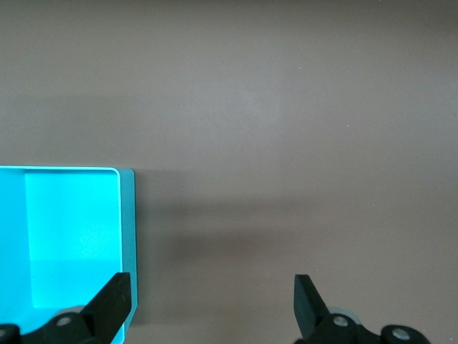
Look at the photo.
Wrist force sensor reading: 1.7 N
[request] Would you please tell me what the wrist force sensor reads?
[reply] 1.7 N
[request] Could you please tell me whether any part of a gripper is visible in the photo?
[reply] Yes, it is.
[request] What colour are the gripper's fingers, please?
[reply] Black
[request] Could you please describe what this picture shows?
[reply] Two dark gripper fingers reach in from the bottom edge above a plain grey-brown surface, with an open bright cyan bin at the left.
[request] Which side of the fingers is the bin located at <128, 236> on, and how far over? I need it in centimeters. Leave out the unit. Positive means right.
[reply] -18.4
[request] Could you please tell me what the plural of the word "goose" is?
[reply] The plural of "goose" is "geese".
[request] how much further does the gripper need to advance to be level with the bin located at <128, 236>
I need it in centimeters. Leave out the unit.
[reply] 35.1
